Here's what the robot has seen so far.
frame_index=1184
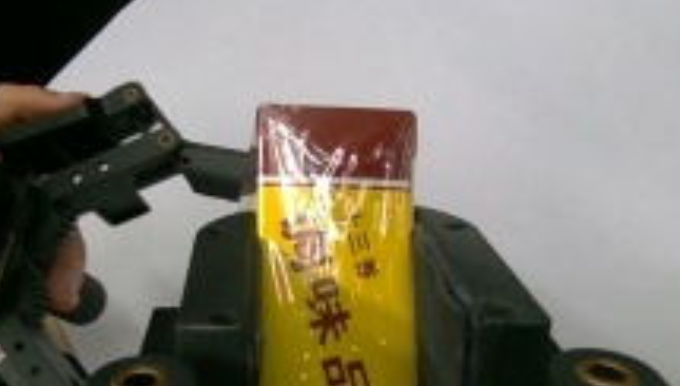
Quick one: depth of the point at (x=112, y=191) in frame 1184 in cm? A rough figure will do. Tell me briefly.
About 23 centimetres from the camera.
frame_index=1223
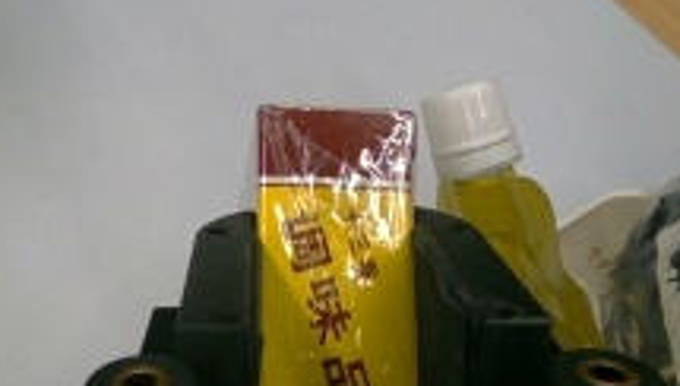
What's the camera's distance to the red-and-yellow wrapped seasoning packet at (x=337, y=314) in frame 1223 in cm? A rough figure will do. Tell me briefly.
Roughly 10 centimetres from the viewpoint.
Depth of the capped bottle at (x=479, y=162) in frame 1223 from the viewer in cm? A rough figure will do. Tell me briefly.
About 17 centimetres.
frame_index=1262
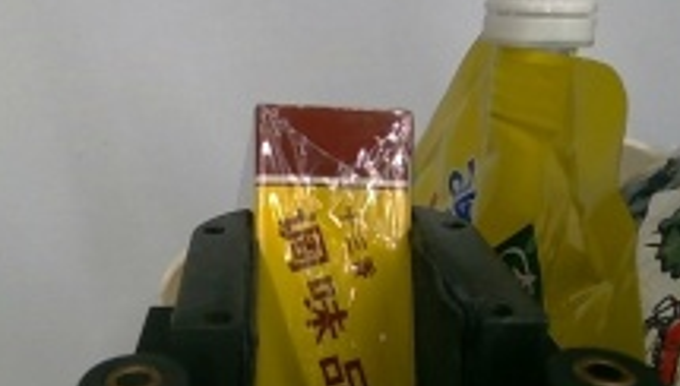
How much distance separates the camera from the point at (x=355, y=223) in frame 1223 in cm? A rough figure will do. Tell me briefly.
Approximately 10 centimetres.
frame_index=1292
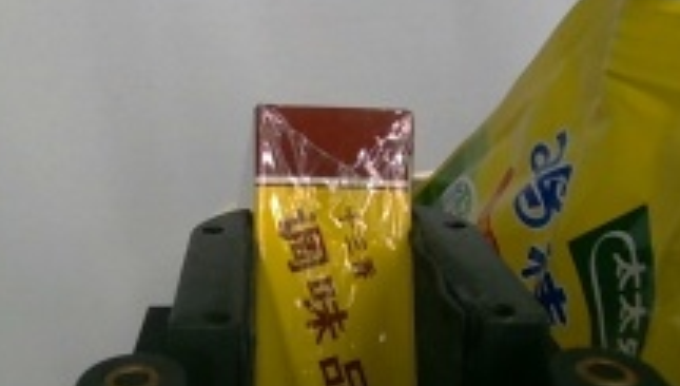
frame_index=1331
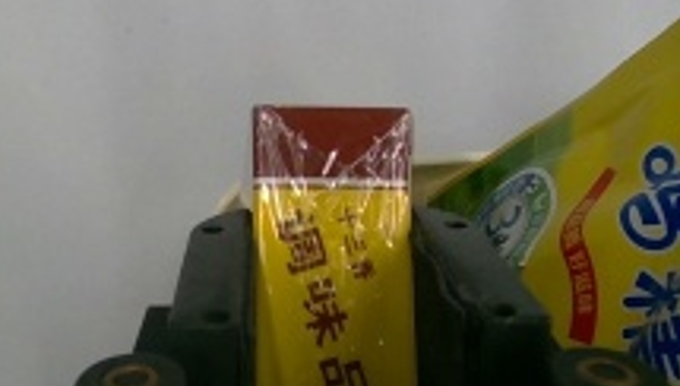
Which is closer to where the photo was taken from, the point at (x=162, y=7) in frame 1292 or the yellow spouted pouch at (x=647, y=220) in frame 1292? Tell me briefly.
The yellow spouted pouch at (x=647, y=220) in frame 1292, it seems.
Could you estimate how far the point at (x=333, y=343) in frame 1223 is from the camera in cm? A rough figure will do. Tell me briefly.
Its depth is about 10 centimetres.
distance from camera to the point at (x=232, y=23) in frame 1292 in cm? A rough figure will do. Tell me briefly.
Roughly 29 centimetres.
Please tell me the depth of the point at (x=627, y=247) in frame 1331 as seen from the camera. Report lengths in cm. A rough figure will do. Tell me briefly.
Around 13 centimetres.
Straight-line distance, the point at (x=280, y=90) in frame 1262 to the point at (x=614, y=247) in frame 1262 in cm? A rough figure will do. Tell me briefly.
Around 23 centimetres.
